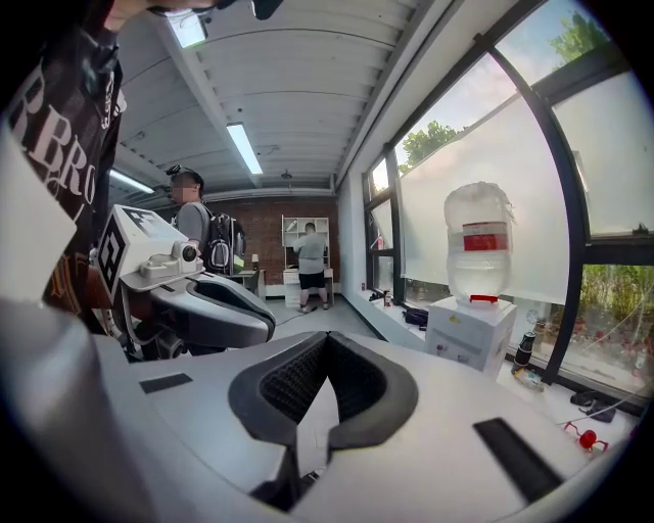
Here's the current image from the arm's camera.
1. Tell me if point x=384, y=318 is farther away than point x=314, y=278. (yes/no)
No.
2. How far does point x=314, y=278 sit from point x=384, y=318?
~4.7 ft
3. Depth of point x=374, y=165 minus depth of point x=410, y=243?
It's 2.2 ft deeper.
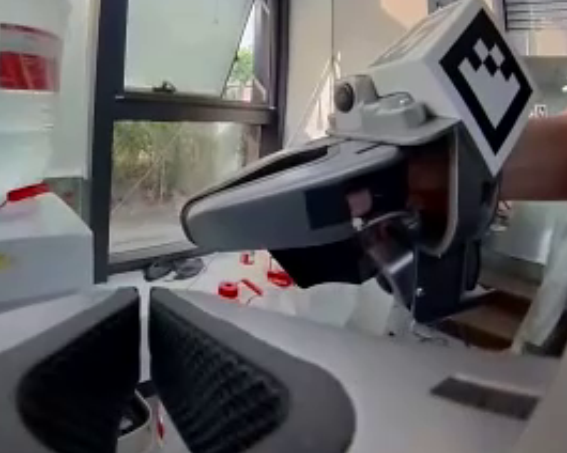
4. Tell me if point x=54, y=41 is farther away than point x=431, y=5. (yes/no)
No.
5. How far does point x=223, y=285 sit from point x=315, y=33?
~3.9 ft
